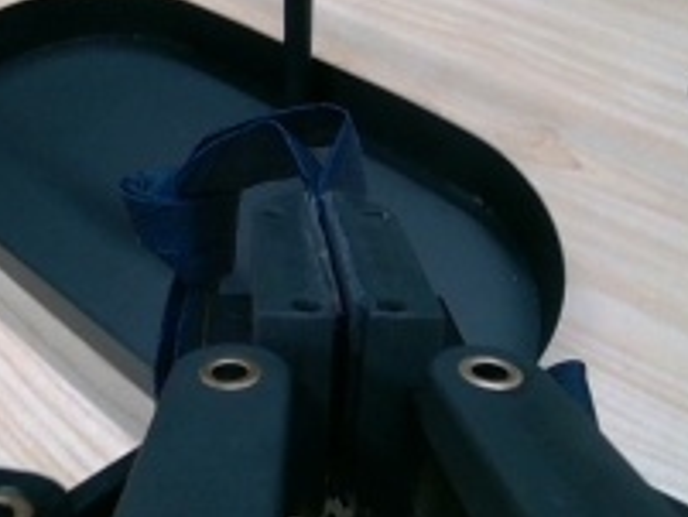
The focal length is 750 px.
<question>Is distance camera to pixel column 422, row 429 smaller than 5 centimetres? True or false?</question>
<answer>False</answer>
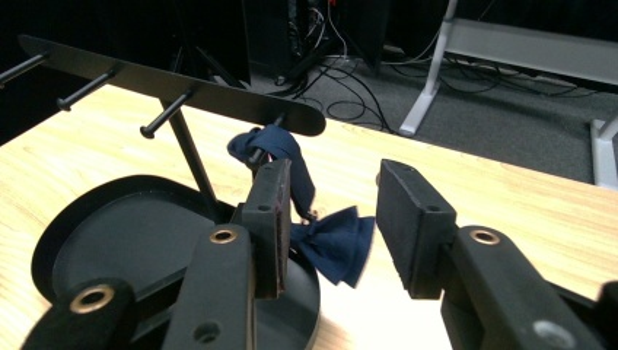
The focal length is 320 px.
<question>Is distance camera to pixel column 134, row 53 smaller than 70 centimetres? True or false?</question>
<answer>False</answer>
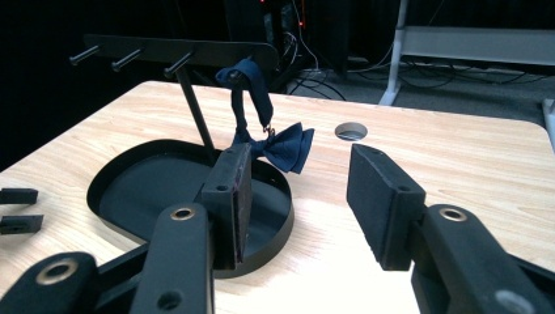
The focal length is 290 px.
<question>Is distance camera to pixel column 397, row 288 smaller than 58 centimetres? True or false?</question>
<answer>True</answer>
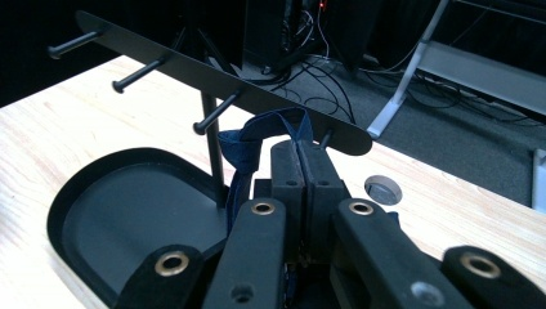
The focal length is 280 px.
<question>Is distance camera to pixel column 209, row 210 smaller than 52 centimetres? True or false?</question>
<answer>True</answer>
